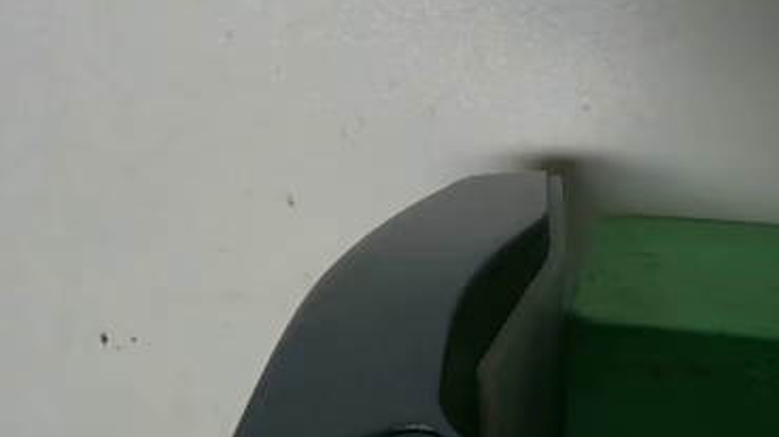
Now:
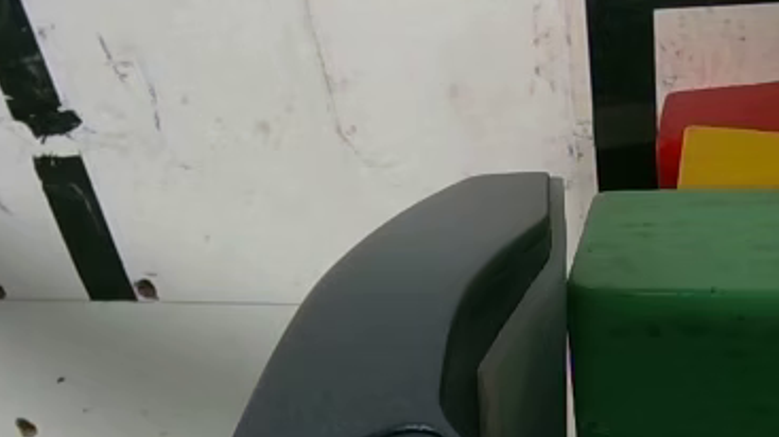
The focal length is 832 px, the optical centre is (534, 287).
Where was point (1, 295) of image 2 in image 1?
out of view
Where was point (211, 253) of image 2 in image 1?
out of view
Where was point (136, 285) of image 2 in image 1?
out of view
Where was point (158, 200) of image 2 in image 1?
out of view
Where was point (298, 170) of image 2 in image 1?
out of view
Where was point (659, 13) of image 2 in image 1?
out of view
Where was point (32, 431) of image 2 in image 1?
out of view
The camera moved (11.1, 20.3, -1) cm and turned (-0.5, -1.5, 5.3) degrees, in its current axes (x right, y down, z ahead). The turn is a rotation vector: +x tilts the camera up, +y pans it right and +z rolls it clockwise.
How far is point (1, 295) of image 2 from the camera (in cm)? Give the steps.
In image 1: out of view, so can't triangulate
Estimated depth: about 31.1 cm
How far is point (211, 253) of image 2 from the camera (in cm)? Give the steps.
In image 1: out of view, so can't triangulate
Estimated depth: about 28.4 cm
